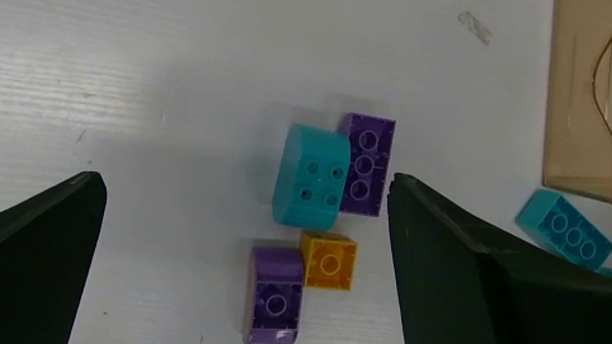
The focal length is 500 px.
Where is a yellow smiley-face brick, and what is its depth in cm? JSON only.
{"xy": [328, 253], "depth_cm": 31.6}
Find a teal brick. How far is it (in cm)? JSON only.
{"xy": [309, 189], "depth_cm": 28.9}
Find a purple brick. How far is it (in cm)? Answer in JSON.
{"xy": [371, 132], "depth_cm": 31.6}
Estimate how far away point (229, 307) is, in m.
0.326
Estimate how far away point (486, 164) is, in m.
0.358
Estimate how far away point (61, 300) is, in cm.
11.7
